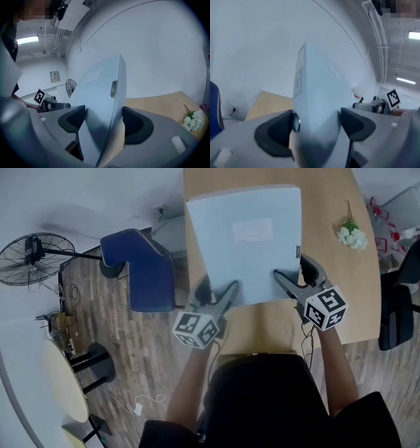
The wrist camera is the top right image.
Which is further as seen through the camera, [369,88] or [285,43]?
[369,88]

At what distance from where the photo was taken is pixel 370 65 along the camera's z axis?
217.6cm

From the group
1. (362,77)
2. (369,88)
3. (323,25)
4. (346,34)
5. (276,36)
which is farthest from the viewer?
(369,88)

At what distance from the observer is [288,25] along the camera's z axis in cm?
55.4

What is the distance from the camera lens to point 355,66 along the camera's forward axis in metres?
1.493

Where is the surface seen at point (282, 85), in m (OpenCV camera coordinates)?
(-0.403, 0.030, 0.731)

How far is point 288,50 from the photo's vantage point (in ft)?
2.167

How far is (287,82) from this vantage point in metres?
0.749

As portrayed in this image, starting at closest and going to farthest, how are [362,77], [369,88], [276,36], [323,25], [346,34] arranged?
[276,36] → [323,25] → [346,34] → [362,77] → [369,88]

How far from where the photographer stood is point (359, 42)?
1380mm

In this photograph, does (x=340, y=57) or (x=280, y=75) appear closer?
(x=280, y=75)

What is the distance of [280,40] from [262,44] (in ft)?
0.663

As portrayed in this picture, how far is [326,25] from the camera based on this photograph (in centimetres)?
79.7

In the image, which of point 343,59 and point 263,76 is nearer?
point 263,76

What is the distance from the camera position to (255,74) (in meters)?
0.529

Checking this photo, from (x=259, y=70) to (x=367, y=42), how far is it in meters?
3.080

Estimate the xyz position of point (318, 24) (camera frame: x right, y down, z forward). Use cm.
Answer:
(5.5, -91.3, 73.5)

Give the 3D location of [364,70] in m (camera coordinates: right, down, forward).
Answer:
(1.790, -0.466, 1.894)

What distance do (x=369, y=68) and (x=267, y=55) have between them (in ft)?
10.538

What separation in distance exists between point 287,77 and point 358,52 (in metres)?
1.877

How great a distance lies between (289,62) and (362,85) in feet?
8.317

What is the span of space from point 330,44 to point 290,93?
1030 mm

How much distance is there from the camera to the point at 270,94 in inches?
25.48
